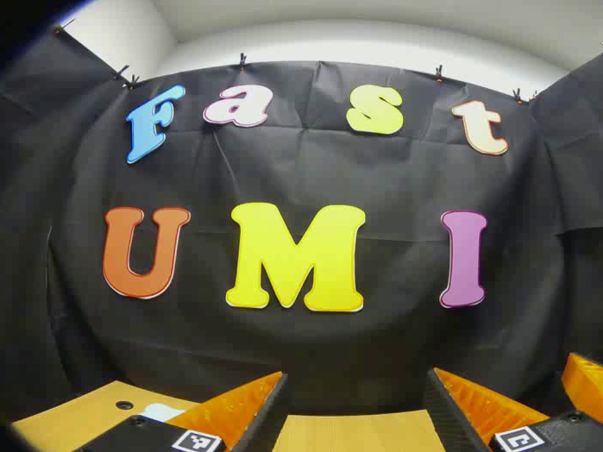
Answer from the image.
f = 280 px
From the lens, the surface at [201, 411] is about 0.08 metres away.
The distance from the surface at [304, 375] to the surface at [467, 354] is 0.46 metres.
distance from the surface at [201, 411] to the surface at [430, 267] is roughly 0.70 metres
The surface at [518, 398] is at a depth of 0.51 metres.
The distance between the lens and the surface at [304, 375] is 0.62 metres.
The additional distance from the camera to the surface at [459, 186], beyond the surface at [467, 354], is 0.12 metres.
